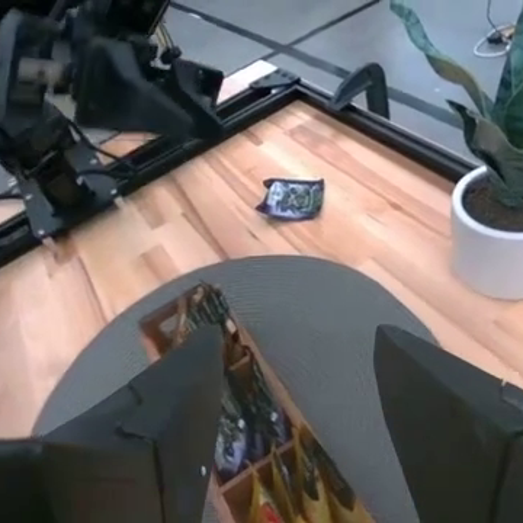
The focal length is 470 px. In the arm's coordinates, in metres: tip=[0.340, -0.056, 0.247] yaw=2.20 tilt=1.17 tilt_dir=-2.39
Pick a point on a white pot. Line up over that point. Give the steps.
White pot: pixel (510, 263)
Where the gripper would land: below the picture
Gap right in the picture ≈ 0.131 m
Gap up in the picture ≈ 0.197 m
Picture right, in the arm's axes = (cos(yaw), sin(yaw)) = (cos(2.20), sin(2.20)) = (-0.589, 0.808)
Picture up, in the arm's axes = (-sin(yaw), cos(yaw)) = (-0.808, -0.589)
Move = gap right * picture right + gap up * picture up = 0.131 * (-0.589, 0.808) + 0.197 * (-0.808, -0.589) = (-0.236, -0.010) m
Target = tip + move = (0.340, -0.056) + (-0.236, -0.010) = (0.104, -0.066) m
Length of the move = sqrt((-0.236)^2 + (-0.010)^2) = 0.236 m
Already lined up (within 0.02 m)? 0.236 >= 0.02, so no
